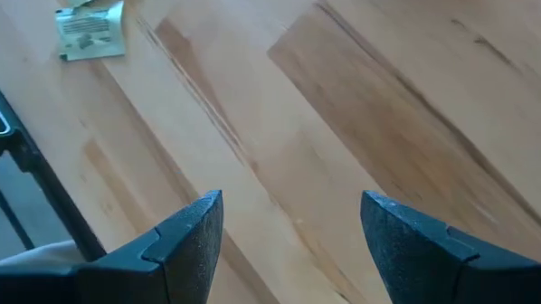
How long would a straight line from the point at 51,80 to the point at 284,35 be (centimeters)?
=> About 18.4 centimeters apart.
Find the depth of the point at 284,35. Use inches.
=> Roughly 6.2 inches from the viewpoint.
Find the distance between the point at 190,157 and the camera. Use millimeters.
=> I'd estimate 185 millimeters.
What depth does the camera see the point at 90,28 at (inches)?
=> 7.7 inches.
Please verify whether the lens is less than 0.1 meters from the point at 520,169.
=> No
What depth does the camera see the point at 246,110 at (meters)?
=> It's roughly 0.169 meters from the lens.
